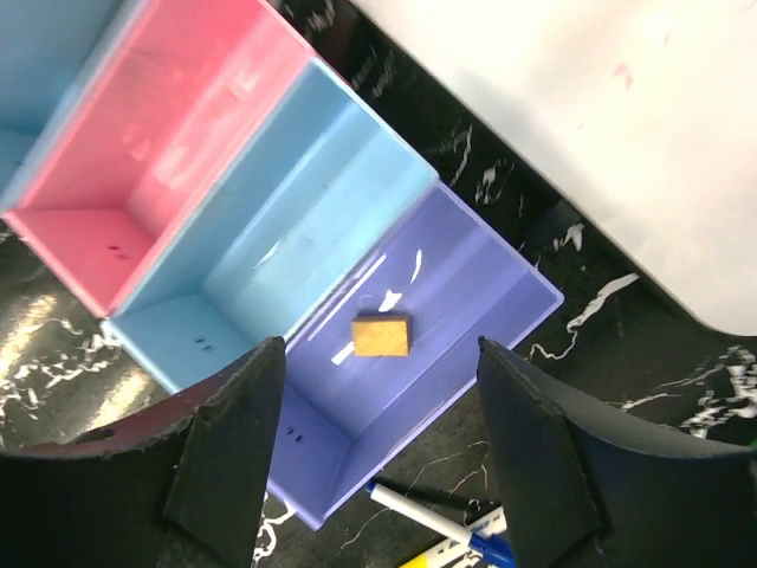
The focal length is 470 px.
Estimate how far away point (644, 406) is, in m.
0.27
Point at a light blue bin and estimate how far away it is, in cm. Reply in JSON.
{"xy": [56, 42], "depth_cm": 25.9}
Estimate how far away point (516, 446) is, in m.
0.11
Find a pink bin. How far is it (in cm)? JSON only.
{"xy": [198, 71], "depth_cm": 25.7}
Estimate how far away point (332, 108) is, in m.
0.25
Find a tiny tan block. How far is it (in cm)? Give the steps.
Position in the image: (380, 336)
Edge pixels: (353, 336), (408, 336)
Size in the image = 408 − 353 = 55 px
Physical size ≈ 3.2 cm
Distance = focal length × physical size / size in the image = 470 × 3.2 / 55 = 27.3 cm
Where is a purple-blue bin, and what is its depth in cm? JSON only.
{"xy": [442, 269], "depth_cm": 26.9}
